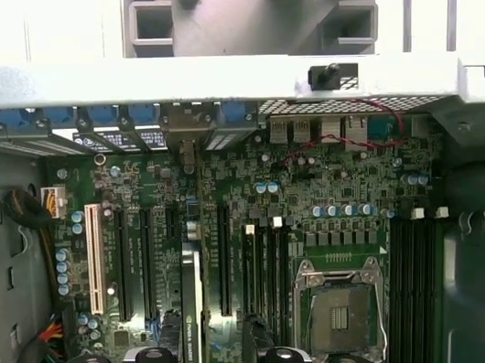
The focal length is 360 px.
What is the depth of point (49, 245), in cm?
28.3
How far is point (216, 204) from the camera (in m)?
0.291
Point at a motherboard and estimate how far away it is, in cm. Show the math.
Position in the image: (268, 227)
Edge pixels: (58, 288), (391, 259)
Size in pixels = √((391 − 58)² + (288 − 259)²) = 334 px
Physical size ≈ 27.3 cm
Distance = focal length × physical size / size in pixels = 360 × 27.3 / 334 = 29.4 cm
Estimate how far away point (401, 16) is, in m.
0.308
